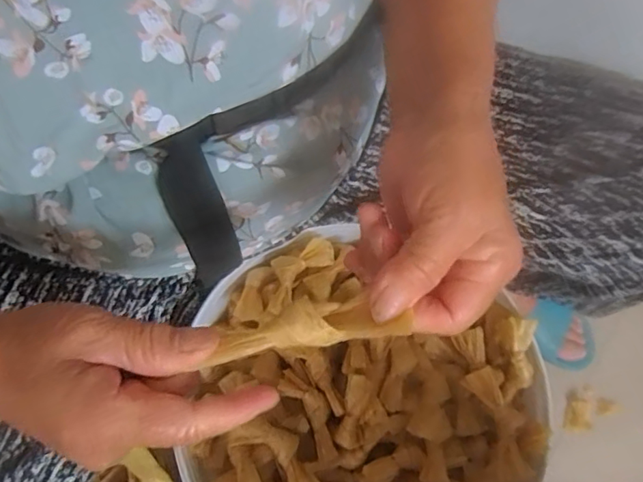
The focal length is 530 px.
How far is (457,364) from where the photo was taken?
0.426 metres

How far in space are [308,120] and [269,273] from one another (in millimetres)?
163

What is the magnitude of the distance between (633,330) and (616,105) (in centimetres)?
51.6

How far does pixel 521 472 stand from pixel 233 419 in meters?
0.246

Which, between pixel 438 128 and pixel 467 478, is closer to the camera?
pixel 438 128

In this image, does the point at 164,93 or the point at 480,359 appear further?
the point at 480,359

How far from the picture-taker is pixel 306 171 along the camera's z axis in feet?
1.078

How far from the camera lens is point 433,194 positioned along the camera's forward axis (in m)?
0.232

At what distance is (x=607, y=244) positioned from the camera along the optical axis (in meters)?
0.356

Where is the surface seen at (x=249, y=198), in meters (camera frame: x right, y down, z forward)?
(-0.044, -0.026, 0.323)

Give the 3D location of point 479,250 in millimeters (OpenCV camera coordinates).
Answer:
(72, 5, 245)

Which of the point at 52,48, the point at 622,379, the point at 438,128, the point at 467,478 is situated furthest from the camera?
the point at 622,379

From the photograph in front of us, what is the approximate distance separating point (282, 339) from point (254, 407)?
0.033 meters

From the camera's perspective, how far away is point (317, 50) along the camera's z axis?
28.1 centimetres

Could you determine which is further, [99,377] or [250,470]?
[250,470]

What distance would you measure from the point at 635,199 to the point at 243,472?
12.65 inches

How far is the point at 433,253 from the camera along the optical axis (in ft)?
0.762

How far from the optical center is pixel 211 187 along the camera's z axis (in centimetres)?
31.5

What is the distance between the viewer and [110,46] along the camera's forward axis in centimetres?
23.3

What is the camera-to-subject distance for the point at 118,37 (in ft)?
0.759

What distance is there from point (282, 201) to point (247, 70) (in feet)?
0.309

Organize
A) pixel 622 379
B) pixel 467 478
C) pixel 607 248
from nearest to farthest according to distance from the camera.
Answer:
pixel 607 248 < pixel 467 478 < pixel 622 379

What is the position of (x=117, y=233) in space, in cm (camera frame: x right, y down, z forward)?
(-12.0, -0.4, 31.4)
